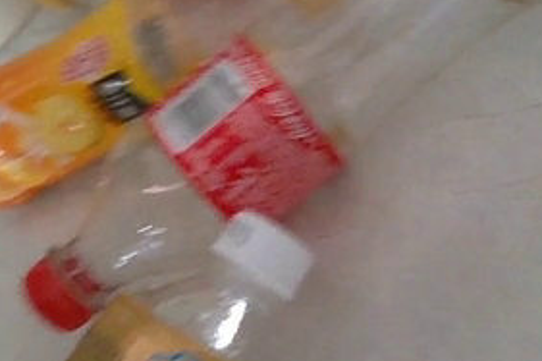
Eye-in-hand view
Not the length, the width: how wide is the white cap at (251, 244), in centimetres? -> 1.8 cm
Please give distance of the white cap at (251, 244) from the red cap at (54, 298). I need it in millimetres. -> 89 mm
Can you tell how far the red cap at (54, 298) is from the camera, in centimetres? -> 28.4 cm
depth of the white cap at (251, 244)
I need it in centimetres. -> 23.9 cm
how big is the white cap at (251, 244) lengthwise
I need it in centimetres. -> 3.0 cm
